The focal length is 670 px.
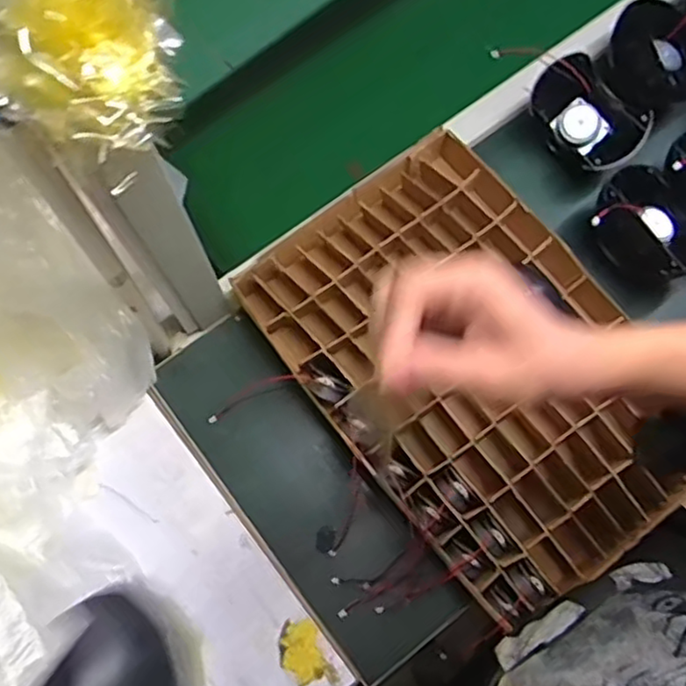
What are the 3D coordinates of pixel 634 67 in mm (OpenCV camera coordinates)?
(331, -313, 775)

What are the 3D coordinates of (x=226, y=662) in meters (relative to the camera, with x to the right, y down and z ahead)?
(-0.112, 0.307, 0.639)

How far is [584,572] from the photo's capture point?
0.641m

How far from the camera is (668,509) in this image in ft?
2.175

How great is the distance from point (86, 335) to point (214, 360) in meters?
0.150

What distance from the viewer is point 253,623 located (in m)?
0.651

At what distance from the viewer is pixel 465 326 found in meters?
0.325

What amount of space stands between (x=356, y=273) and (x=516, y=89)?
0.330 metres

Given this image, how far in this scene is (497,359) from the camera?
323 millimetres

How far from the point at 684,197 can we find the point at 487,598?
0.468 meters

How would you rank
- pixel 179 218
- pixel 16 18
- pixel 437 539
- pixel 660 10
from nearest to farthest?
pixel 16 18 → pixel 179 218 → pixel 437 539 → pixel 660 10

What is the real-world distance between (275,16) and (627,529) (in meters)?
0.930

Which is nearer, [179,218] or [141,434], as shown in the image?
[179,218]

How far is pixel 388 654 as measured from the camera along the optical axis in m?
0.654

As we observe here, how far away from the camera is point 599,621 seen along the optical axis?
0.422 metres

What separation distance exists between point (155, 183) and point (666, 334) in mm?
349

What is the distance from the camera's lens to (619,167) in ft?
2.423

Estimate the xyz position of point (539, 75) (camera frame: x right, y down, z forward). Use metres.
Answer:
(0.222, -0.302, 0.768)

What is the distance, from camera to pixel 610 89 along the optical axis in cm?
79.7

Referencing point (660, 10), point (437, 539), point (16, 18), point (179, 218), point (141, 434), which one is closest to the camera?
point (16, 18)

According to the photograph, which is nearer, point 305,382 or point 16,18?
point 16,18

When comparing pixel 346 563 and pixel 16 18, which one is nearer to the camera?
pixel 16 18

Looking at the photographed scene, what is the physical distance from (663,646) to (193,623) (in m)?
0.441
